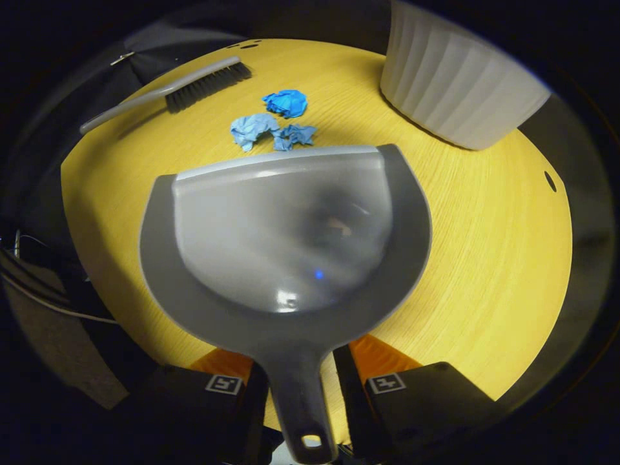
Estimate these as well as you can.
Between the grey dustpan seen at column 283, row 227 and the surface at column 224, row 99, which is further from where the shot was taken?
The surface at column 224, row 99
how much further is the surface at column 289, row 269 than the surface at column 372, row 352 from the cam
0.060 meters
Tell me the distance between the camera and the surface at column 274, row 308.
0.141 meters
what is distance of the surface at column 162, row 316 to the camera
0.157 meters
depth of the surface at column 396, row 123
0.236 meters
